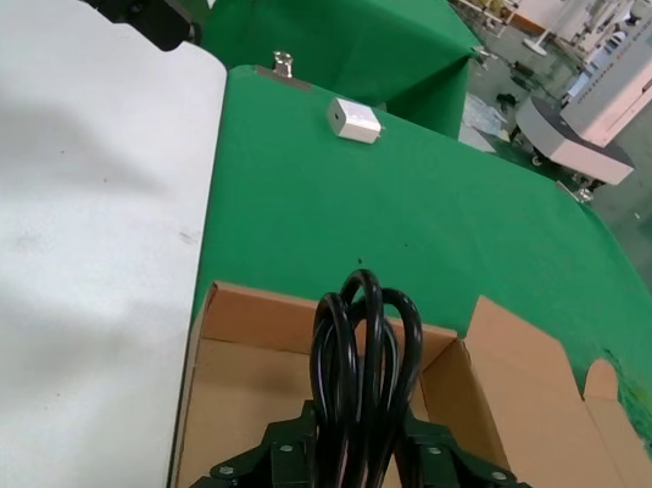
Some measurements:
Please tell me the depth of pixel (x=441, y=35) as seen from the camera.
1.09 m
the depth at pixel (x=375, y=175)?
0.54 m
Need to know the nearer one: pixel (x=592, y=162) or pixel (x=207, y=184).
pixel (x=207, y=184)
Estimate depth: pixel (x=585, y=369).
0.46 m
